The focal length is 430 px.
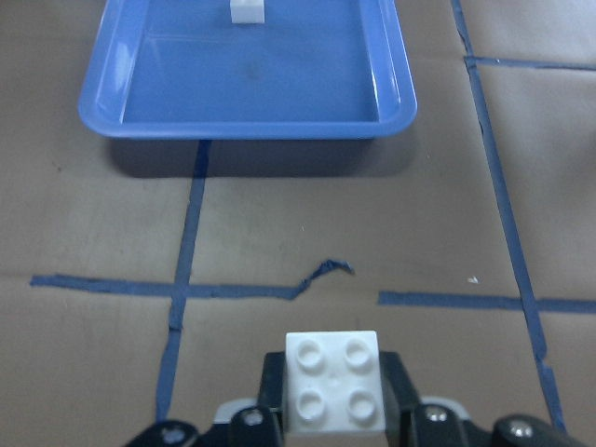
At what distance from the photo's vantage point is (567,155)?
357 millimetres

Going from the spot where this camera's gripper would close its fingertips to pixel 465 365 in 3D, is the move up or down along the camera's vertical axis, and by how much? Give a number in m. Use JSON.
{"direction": "down", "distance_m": 0.031}

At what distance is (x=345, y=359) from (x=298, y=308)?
148 mm

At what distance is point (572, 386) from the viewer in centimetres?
26.5

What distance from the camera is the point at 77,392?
257 millimetres

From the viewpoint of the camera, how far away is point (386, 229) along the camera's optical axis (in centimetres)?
31.7

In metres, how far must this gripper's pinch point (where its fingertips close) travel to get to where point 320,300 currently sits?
0.129

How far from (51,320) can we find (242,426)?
0.744 ft

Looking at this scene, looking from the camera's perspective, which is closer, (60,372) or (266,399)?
(266,399)

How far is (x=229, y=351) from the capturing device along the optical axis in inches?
10.65

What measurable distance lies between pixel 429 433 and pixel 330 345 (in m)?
0.048

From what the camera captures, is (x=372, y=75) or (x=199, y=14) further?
(x=199, y=14)

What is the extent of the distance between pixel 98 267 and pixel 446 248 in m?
0.245

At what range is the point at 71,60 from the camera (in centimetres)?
40.1

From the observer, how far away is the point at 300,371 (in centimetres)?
13.8

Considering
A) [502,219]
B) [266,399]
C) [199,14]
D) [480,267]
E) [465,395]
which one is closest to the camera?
[266,399]

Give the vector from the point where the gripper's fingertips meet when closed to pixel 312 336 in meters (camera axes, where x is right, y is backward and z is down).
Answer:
(-0.008, 0.015, -0.021)

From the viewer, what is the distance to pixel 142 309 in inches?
11.13

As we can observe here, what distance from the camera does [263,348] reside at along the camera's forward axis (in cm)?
27.2

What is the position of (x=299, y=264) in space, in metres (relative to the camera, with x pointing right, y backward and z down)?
(-0.003, -0.301, 0.031)

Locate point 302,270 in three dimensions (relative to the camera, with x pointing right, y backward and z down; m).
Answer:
(-0.001, -0.299, 0.035)

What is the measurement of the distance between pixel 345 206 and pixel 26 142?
0.870 ft

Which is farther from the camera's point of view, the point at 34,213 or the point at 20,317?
the point at 34,213

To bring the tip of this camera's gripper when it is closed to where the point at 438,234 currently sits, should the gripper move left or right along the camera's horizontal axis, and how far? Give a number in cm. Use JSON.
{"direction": "right", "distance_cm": 8.8}

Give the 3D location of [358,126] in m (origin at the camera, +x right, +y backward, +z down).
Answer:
(0.041, -0.324, -0.071)

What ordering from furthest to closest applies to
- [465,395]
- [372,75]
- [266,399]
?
1. [372,75]
2. [465,395]
3. [266,399]

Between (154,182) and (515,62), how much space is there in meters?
0.353
